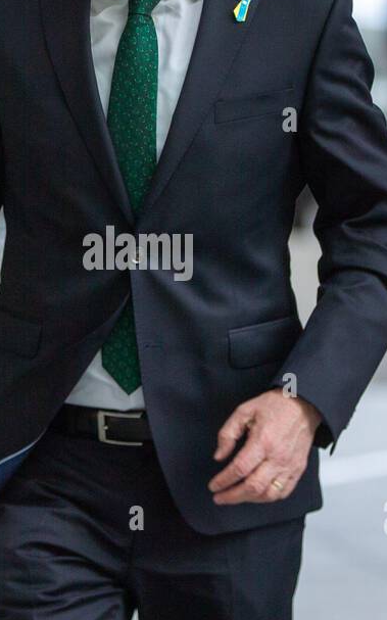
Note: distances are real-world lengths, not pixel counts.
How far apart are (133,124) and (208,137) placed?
0.11m

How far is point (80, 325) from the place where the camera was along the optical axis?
3.72 m

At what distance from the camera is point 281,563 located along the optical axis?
12.6ft

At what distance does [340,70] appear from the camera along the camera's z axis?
375cm

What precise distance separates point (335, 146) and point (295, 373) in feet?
1.06

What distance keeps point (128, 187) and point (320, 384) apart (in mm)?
379

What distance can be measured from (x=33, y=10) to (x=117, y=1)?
0.39 ft

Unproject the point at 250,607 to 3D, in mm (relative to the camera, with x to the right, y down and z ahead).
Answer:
(79, 409, 3775)

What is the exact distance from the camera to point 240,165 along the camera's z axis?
3703 mm

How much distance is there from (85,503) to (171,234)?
15.4 inches

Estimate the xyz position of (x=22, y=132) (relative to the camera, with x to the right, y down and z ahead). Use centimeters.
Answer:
(-23, -24, 374)

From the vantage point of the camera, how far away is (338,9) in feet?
12.4

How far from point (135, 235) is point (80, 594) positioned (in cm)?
50

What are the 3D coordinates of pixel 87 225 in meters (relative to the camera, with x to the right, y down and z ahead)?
(-0.14, -0.11, 3.70)

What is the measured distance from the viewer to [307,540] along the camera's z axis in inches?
314

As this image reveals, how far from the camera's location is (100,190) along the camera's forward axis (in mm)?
3699

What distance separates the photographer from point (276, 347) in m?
3.79

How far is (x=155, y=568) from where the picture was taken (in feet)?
12.3
